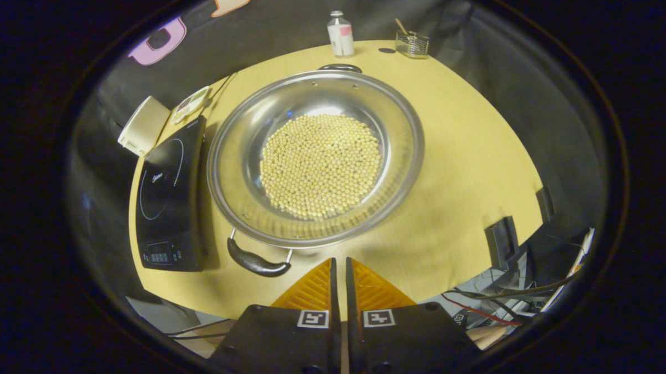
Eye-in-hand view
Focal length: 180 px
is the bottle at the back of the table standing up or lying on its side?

the bottle is standing upright.

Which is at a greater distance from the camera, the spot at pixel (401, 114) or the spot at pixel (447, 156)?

the spot at pixel (447, 156)

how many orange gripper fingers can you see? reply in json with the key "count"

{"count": 2}

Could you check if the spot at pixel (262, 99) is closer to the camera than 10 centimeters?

no

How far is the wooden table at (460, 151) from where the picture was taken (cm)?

23.0 centimeters

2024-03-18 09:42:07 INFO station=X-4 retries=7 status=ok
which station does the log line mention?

the log line gives the station as X-4.

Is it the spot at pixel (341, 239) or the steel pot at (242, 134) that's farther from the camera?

the steel pot at (242, 134)

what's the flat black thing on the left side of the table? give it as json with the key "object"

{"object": "portable electric cooktop"}

